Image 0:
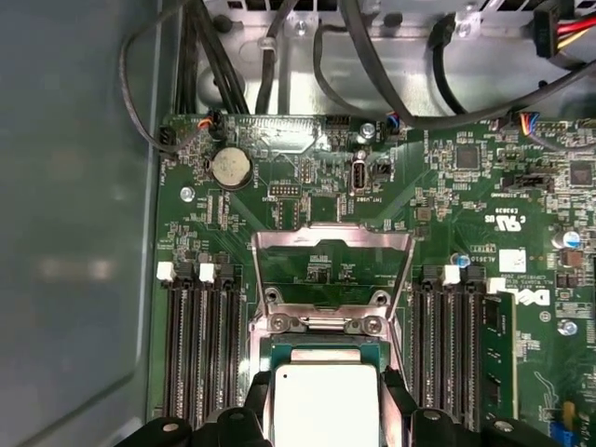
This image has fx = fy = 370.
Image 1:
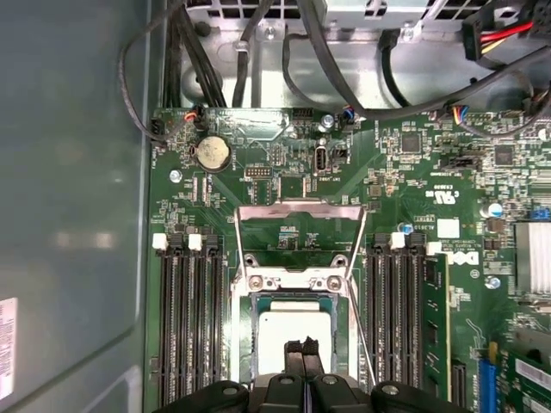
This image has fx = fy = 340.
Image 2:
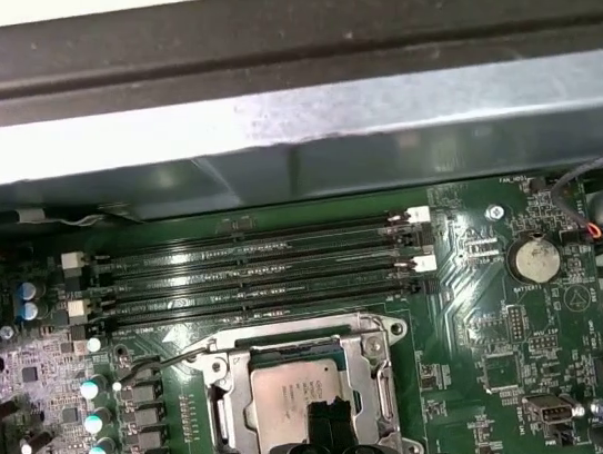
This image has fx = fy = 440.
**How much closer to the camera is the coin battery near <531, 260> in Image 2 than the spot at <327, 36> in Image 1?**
0.04 m

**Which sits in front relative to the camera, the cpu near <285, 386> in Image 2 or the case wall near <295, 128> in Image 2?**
The case wall

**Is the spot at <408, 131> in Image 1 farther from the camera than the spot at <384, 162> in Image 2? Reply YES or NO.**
YES

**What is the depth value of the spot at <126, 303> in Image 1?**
0.19 m

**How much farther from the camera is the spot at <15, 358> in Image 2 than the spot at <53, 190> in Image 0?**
0.07 m

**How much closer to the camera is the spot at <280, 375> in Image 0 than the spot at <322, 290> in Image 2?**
0.05 m

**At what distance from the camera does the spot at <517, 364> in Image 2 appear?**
0.20 m

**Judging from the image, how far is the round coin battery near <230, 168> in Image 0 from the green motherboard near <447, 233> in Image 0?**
0.12 m

